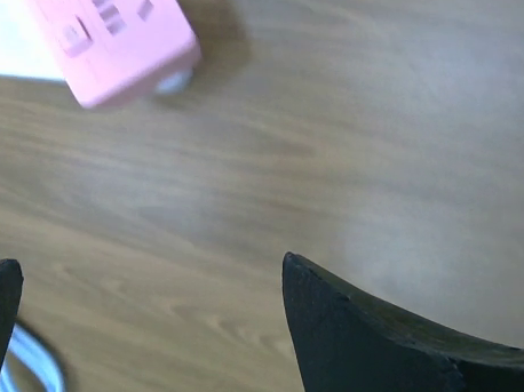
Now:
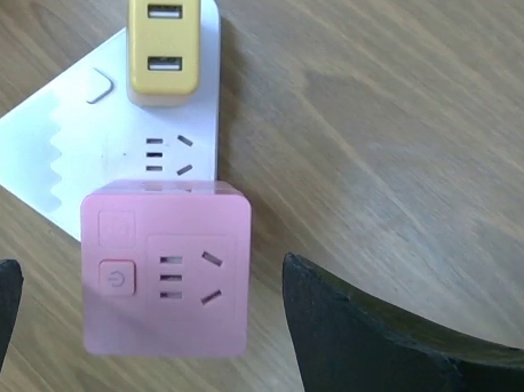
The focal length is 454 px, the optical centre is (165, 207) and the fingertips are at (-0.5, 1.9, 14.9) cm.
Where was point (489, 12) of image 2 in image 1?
out of view
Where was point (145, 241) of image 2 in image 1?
out of view
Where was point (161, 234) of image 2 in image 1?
out of view
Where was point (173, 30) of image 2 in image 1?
out of view
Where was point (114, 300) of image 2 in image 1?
[80, 53]
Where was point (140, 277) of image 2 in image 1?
[87, 25]
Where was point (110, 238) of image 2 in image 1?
[52, 9]
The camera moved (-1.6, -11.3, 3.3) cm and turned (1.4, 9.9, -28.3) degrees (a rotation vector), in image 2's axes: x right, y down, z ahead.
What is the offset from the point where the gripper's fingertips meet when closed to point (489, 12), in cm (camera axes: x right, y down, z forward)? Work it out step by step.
In image 1: out of view, so can't triangulate
Estimated depth: about 19.9 cm
Right of the camera: about 14.4 cm
Down from the camera: about -8.7 cm
From the fingertips = (right, down, depth) - fingertips = (14.4, -8.7, 19.9) - (-0.5, 1.9, 14.9) = (14.9, -10.6, 5.0) cm
Between the fingers? no
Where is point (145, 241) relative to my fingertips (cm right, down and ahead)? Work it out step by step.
In image 1: out of view, so can't triangulate
Estimated depth: about 15.6 cm
Right of the camera = (x - centre x) * depth / focal length = (145 - 165) * 15.6 / 454 = -0.7 cm
Down from the camera = (y - centre y) * depth / focal length = (241 - 207) * 15.6 / 454 = 1.2 cm
From the fingertips = (right, down, depth) - fingertips = (-0.7, 1.2, 15.6) - (-0.5, 1.9, 14.9) = (-0.2, -0.7, 0.7) cm
Between the fingers? maybe
